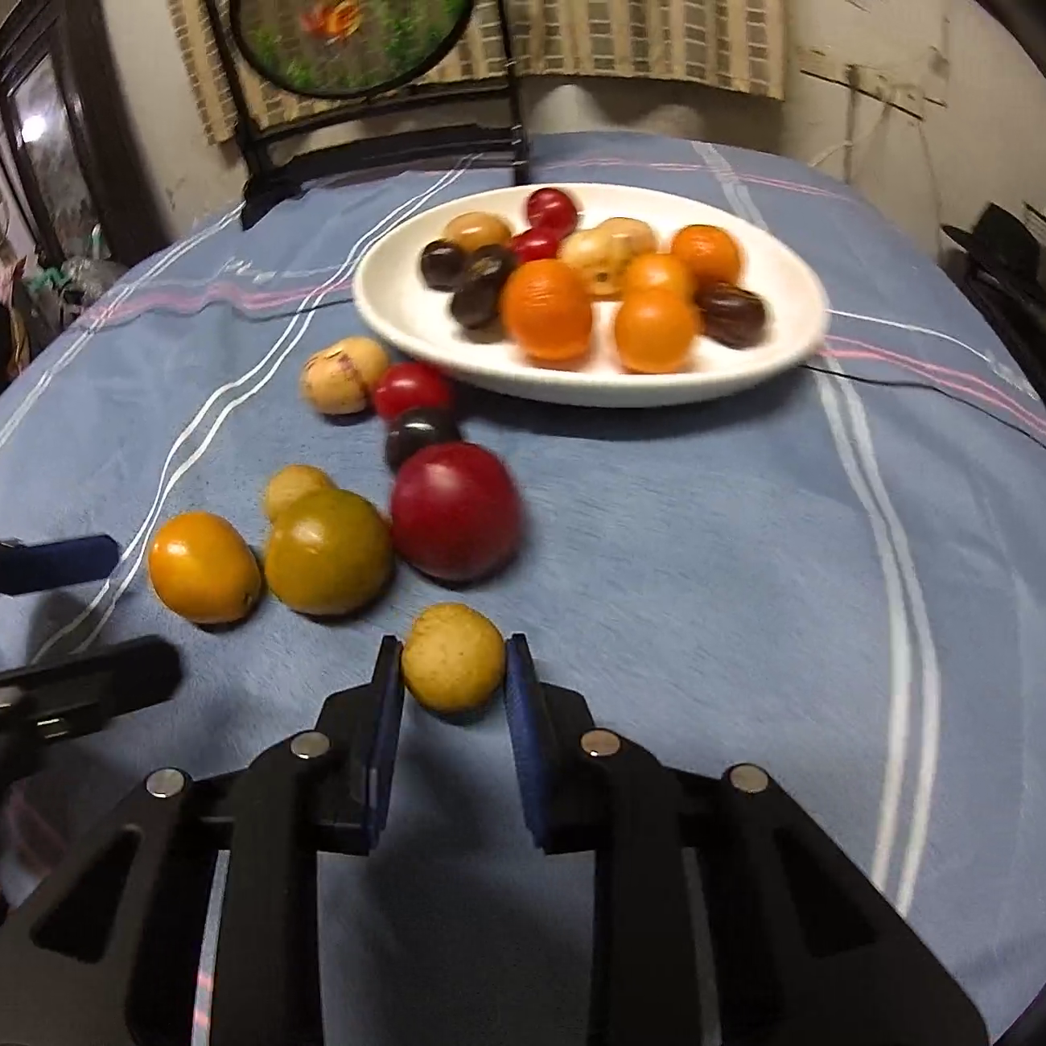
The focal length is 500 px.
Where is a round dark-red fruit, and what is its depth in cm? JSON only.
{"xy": [456, 506], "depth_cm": 13.7}
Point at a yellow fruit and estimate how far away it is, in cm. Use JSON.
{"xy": [206, 575], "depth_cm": 14.5}
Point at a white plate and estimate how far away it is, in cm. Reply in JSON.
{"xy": [407, 314], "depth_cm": 24.1}
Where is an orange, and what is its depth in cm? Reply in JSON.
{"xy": [545, 306], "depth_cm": 18.2}
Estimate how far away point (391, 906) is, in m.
0.100
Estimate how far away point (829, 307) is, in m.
0.214
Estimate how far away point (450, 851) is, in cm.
10.8
